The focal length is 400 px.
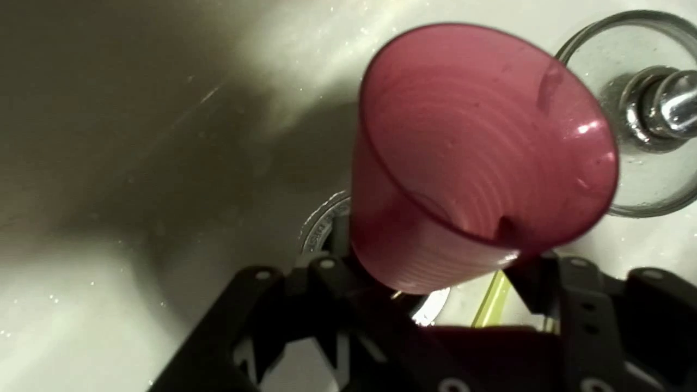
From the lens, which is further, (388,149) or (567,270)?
(388,149)

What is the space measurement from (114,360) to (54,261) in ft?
0.240

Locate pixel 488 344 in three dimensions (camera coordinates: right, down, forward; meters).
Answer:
(0.031, 0.034, 0.091)

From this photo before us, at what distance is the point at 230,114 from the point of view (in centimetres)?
26.3

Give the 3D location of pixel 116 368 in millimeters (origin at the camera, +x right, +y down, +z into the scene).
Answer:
(-151, 110, 256)

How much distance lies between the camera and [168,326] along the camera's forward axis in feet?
0.855

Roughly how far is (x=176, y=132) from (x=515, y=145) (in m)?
0.209

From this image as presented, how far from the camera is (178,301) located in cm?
26.2

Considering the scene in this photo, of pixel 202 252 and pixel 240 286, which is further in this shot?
pixel 202 252

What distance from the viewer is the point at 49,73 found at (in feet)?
0.808

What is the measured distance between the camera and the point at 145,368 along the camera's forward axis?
25.9 centimetres

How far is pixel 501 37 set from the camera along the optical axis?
0.125 m

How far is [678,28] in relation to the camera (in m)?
0.294

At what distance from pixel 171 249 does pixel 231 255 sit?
0.038 m

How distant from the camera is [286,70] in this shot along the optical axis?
26.8 centimetres

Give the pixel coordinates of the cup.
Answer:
(479,126)

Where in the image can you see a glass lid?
(634,179)

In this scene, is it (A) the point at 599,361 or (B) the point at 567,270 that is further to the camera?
(B) the point at 567,270

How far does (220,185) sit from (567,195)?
0.682ft
